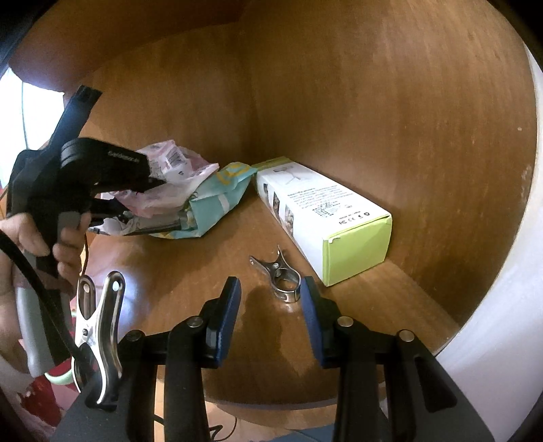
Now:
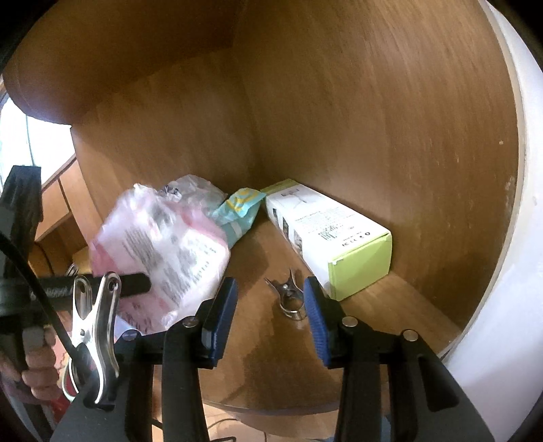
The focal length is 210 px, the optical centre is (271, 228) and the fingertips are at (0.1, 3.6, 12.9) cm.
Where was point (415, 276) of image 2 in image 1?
[415, 264]
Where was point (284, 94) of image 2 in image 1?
[290, 69]
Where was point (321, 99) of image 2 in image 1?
[330, 75]
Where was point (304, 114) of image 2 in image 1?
[308, 89]
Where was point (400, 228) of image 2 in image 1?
[402, 211]
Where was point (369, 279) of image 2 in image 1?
[365, 263]
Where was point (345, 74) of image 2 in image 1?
[359, 50]
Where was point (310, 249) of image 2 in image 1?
[301, 227]
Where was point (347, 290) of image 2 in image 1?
[341, 273]
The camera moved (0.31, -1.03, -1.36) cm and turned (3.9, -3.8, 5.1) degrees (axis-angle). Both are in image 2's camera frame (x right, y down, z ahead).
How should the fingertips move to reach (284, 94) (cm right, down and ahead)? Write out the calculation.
In image 1: (290, 69)
Lens distortion: too large to triangulate
Depth ≈ 20.8 cm
Right of the camera ≈ 1.5 cm
Down from the camera ≈ -15.6 cm
Offset = (right, down, depth) - fingertips = (1.5, -15.6, 20.8) - (0.1, 3.6, 12.9) = (1.4, -19.2, 7.9) cm
Is that point where the fingertips would close? no
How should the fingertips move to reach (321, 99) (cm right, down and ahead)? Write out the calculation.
In image 1: (330, 75)
Lens distortion: too large to triangulate
Depth ≈ 15.1 cm
Right of the camera ≈ 4.3 cm
Down from the camera ≈ -11.0 cm
Offset = (right, down, depth) - fingertips = (4.3, -11.0, 15.1) - (0.1, 3.6, 12.9) = (4.2, -14.6, 2.2) cm
Is that point where the fingertips would close? no
